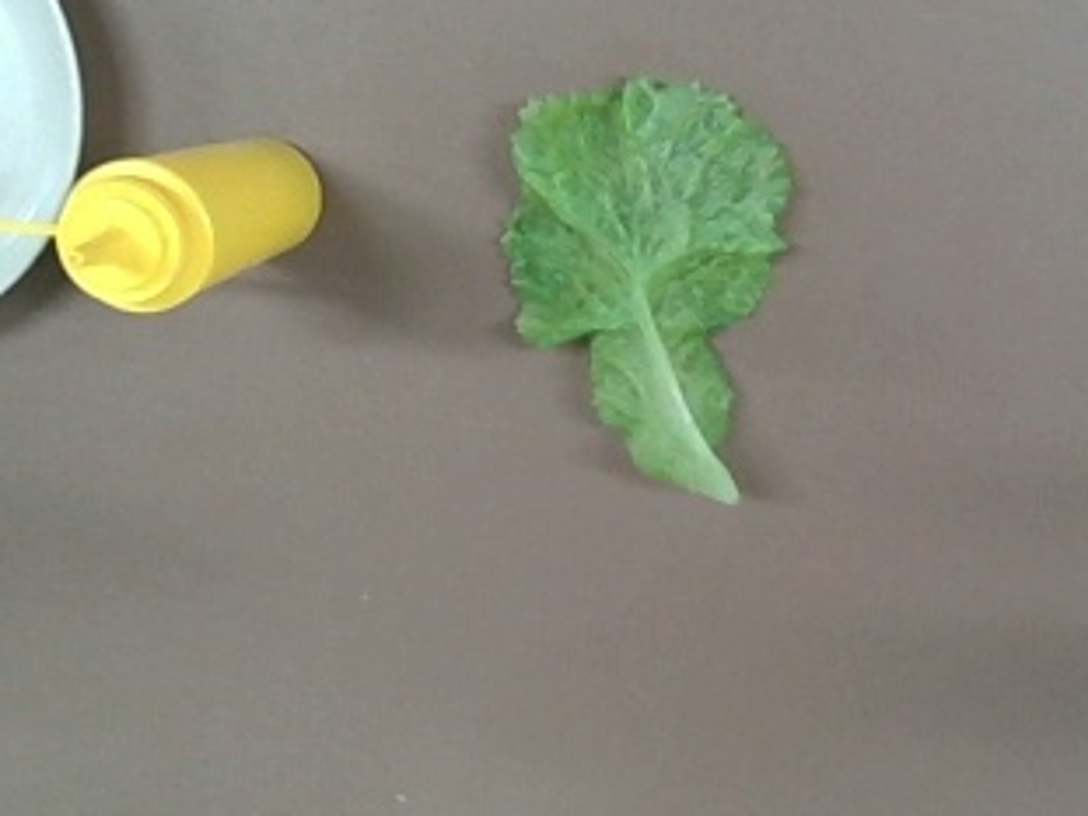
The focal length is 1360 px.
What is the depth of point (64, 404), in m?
0.573
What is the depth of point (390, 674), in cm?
59.9
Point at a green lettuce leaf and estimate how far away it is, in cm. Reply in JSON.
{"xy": [652, 246], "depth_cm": 53.8}
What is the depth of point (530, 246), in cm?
55.1
